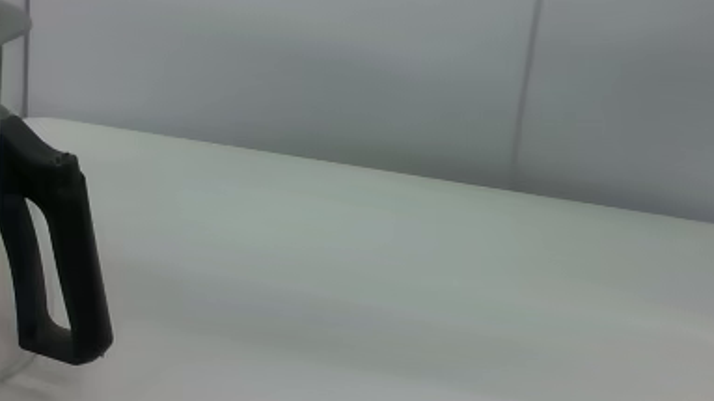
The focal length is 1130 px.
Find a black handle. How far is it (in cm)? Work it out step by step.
Position in the image: (38, 176)
Edges: (27, 126), (69, 363)
Apparent size = √((69 − 27)² + (363 − 126)²) = 241 px
Real size ≈ 10.3 cm
Distance = focal length × real size / apparent size = 1130 × 10.3 / 241 = 48.3 cm
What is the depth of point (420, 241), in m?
0.73
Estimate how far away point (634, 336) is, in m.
0.63
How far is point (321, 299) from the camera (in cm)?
63.0
